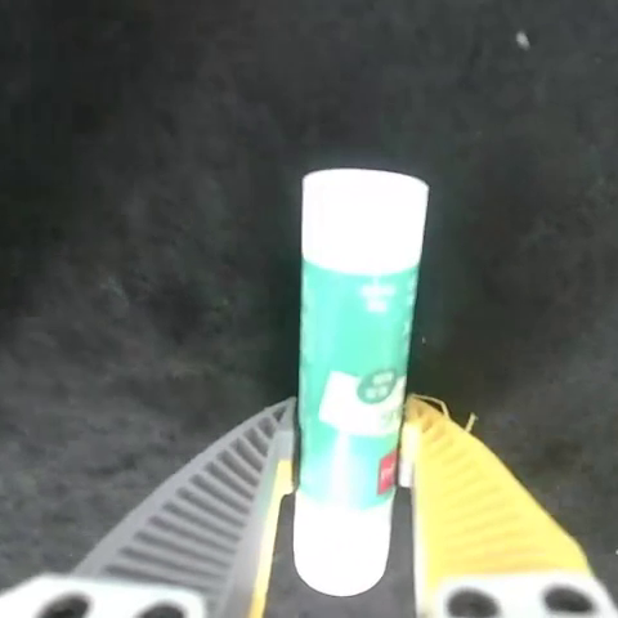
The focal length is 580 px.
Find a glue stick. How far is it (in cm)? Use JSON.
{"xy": [365, 215], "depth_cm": 10.0}
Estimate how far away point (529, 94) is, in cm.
10.3
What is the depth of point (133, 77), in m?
0.101
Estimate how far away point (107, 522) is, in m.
0.149
